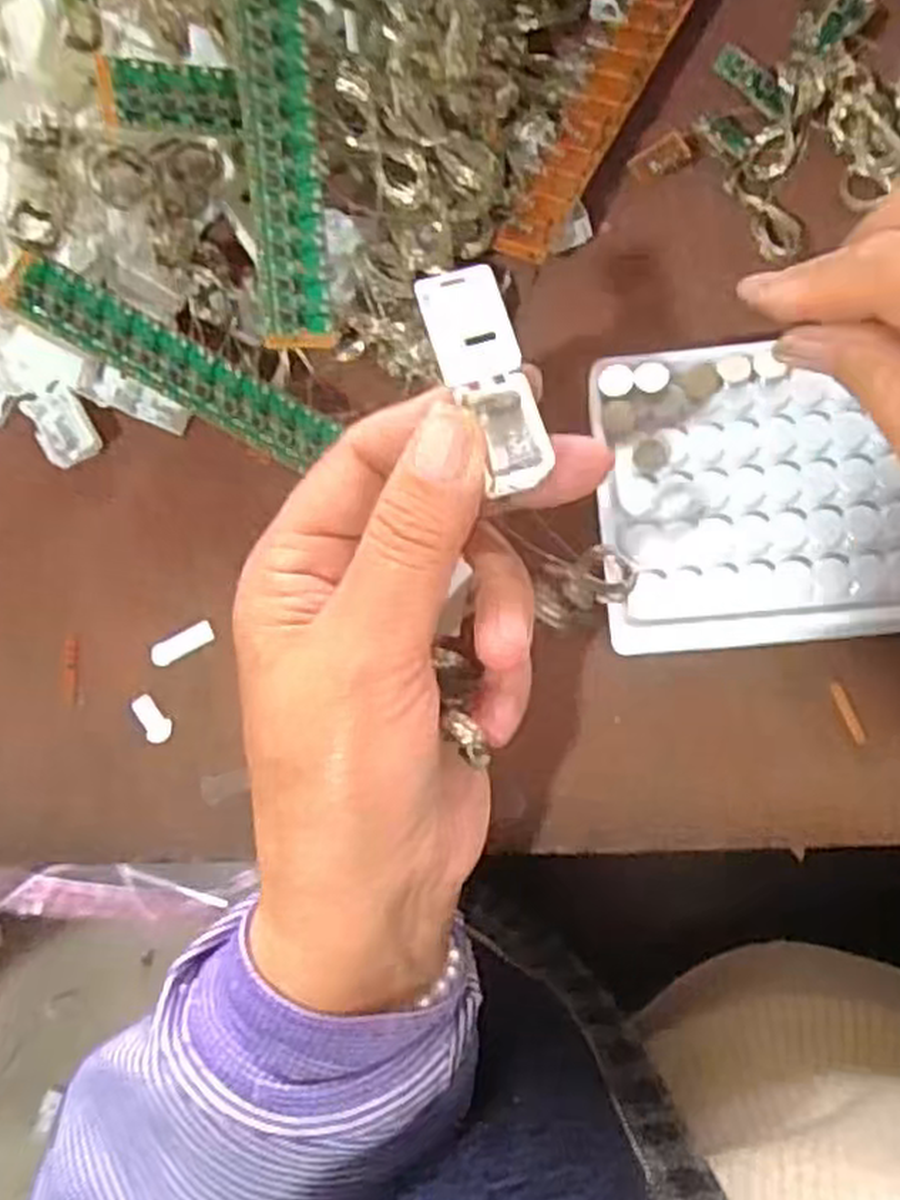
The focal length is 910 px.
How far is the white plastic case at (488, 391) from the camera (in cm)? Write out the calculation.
Edge pixels: (449, 272), (524, 494)
Actual size ≈ 5.7 cm
Size in pixels = √((524 - 449)² + (494 - 272)²) = 234 px
Distance = focal length × actual size / size in pixels = 910 × 5.7 / 234 = 22.2 cm
